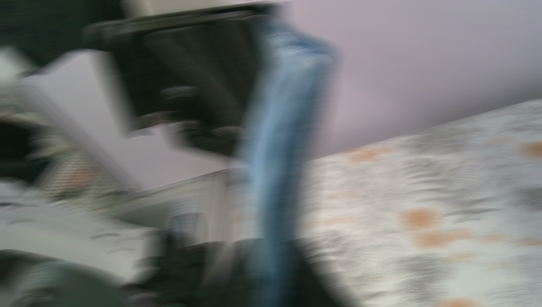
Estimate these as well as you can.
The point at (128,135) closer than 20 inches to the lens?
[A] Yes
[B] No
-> B
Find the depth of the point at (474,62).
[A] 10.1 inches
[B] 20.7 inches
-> B
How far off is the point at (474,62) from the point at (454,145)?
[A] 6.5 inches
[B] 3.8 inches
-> A
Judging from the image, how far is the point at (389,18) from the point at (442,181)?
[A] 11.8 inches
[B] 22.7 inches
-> A
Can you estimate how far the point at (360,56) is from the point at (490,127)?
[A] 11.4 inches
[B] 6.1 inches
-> A
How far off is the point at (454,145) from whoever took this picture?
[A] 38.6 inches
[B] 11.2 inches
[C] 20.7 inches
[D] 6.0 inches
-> C
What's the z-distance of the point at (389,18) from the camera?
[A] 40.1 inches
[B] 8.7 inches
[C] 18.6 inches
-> C
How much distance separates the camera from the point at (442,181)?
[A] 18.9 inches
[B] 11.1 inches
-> A
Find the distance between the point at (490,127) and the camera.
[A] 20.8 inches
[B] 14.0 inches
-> A
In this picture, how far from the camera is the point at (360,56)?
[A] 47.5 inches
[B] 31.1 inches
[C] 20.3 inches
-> C
